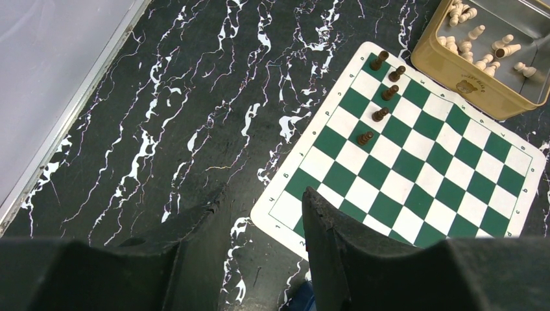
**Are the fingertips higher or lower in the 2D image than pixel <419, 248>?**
higher

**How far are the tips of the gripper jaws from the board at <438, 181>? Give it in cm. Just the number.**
34.5

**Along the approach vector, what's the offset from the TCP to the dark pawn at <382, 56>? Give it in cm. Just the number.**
28.5

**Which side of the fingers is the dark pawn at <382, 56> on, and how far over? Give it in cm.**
right 16.4

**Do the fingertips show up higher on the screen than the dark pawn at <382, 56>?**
no

